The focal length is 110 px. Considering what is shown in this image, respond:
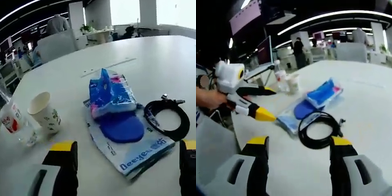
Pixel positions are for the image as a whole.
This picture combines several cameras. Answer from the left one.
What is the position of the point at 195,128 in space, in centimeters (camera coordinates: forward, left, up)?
(15.8, -20.2, -7.0)

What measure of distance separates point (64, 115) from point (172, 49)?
791 mm

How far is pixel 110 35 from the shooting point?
2.353 metres

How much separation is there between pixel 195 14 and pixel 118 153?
2654 mm

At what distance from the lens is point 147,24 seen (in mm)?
2290

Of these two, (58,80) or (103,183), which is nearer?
(103,183)

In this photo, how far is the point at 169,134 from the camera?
0.167 meters

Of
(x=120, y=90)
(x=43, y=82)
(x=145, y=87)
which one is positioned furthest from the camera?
(x=43, y=82)

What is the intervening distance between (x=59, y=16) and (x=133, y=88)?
2.675 meters

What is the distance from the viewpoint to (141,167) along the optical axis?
13.4cm

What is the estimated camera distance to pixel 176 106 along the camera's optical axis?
210 millimetres

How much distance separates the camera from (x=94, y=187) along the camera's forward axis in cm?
14.0

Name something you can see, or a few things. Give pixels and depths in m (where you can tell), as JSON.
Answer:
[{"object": "flat blue-and-white packet", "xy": [131, 142], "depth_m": 0.183}, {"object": "thin flat strip", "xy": [121, 62], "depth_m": 0.502}, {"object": "coiled black cable", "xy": [167, 117]}, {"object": "red label", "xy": [14, 123]}, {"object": "white table", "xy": [166, 61], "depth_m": 0.434}, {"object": "paper cup", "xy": [46, 119], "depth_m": 0.218}]

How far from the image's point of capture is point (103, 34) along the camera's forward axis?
131.50 inches

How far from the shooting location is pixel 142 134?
185mm

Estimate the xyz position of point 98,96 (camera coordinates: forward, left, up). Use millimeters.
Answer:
(274, 0, 4)

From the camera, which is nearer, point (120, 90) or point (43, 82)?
point (120, 90)

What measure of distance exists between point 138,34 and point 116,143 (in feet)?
10.081
